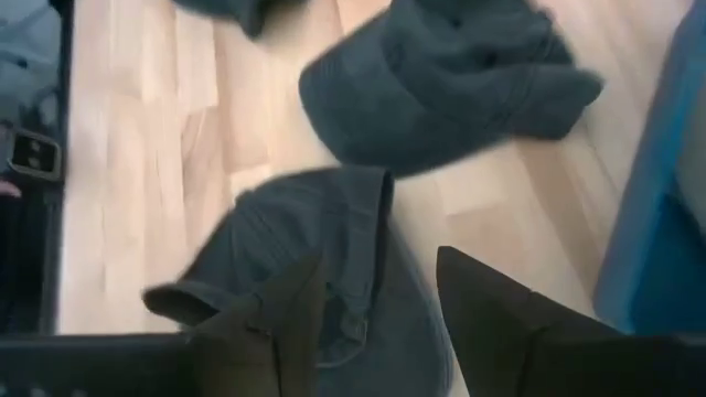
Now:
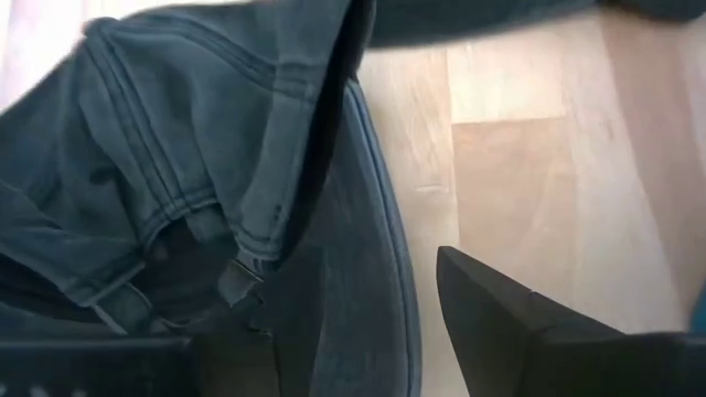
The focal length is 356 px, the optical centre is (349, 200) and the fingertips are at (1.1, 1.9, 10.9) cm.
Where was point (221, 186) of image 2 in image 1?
[330, 275]
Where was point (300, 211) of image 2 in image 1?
[376, 282]
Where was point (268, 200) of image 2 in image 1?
[360, 279]
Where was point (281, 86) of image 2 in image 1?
[353, 224]
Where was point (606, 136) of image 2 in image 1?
[530, 208]
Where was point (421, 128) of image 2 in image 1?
[429, 220]
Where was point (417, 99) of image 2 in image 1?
[424, 205]
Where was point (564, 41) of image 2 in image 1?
[499, 160]
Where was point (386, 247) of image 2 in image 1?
[422, 297]
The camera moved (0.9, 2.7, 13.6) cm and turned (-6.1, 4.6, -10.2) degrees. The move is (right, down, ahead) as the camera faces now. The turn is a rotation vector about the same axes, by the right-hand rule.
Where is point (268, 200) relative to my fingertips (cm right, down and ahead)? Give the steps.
In image 1: (360, 279)
Lens distortion: small
Corrected for the turn = (360, 279) rotated by (6.1, -4.6, 10.2) degrees = (321, 238)
Shift in x = 321 − 268 = 53 px
Pixels from centre = 321 − 349 = -28 px
Depth = (focal length × move right − pixels from centre × move ahead) ÷ shift = (356 × 0.9 − (-28) × 13.6) ÷ 53 = (320.4 − (-380.8)) ÷ 53 = 701.2 ÷ 53 = 13.2 cm
Right of the camera = (x − centre x) × depth ÷ focal length = (268 − 349) × 13.2 ÷ 356 = -3.0 cm
Down from the camera = (y − centre y) × depth ÷ focal length = (200 − 200) × 13.2 ÷ 356 = 0.0 cm
From the fingertips = (right, down, depth) − fingertips = (-3.0, 0.0, 13.2) − (1.1, 1.9, 10.9) = (-4.1, -1.9, 2.3) cm
If I closed now, would that point be between the fingertips? no
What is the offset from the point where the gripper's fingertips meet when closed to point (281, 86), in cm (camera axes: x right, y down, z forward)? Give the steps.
In image 1: (353, 224)
Lens distortion: small
Corrected for the turn = (353, 224) rotated by (6.1, -4.6, 10.2) degrees = (324, 184)
Shift in y = 184 − 86 = 98 px
Pixels from centre = 184 − 200 = -16 px
Depth = (focal length × move down − pixels from centre × move ahead) ÷ shift = (356 × 2.7 − (-16) × 13.6) ÷ 98 = (961.2 − (-217.6)) ÷ 98 = 1178.8 ÷ 98 = 12.0 cm
Right of the camera = (x − centre x) × depth ÷ focal length = (281 − 349) × 12.0 ÷ 356 = -2.3 cm
Down from the camera = (y − centre y) × depth ÷ focal length = (86 − 200) × 12.0 ÷ 356 = -3.8 cm
From the fingertips = (right, down, depth) − fingertips = (-2.3, -3.8, 12.0) − (1.1, 1.9, 10.9) = (-3.4, -5.7, 1.1) cm
If I closed now, would that point be between the fingertips? no
